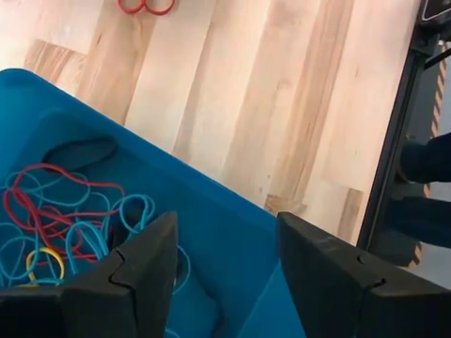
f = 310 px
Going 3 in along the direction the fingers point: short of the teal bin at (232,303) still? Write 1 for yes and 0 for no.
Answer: 1
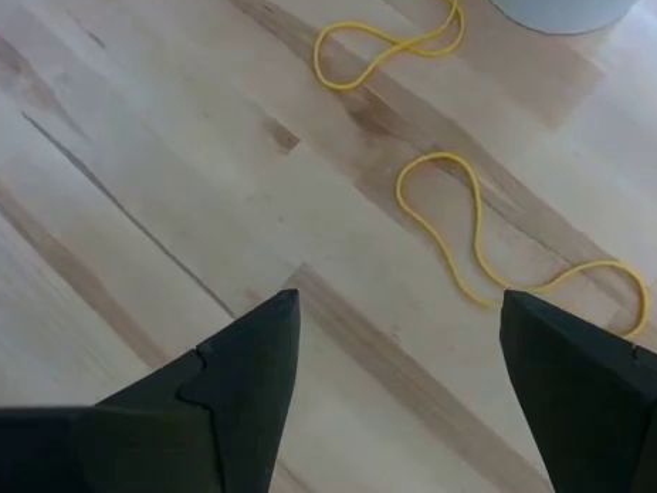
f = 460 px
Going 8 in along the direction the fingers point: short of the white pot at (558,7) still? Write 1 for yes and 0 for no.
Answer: 0
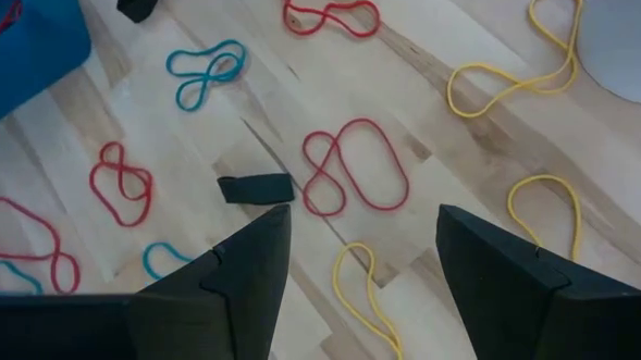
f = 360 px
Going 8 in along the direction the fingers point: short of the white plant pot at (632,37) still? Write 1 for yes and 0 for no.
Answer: 0
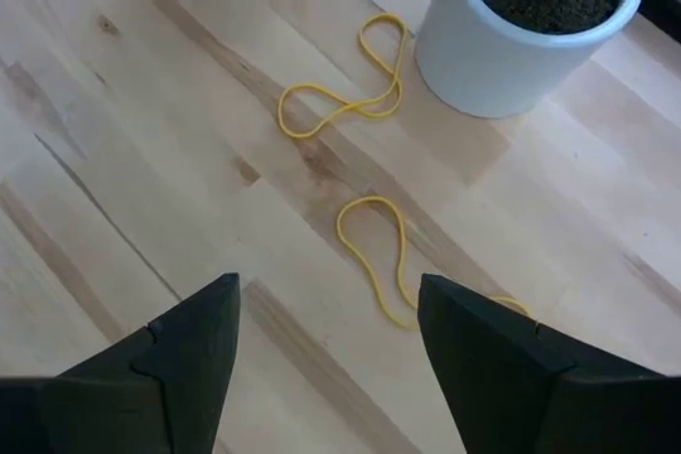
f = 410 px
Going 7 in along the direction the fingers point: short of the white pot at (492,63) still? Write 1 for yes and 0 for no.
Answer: 0
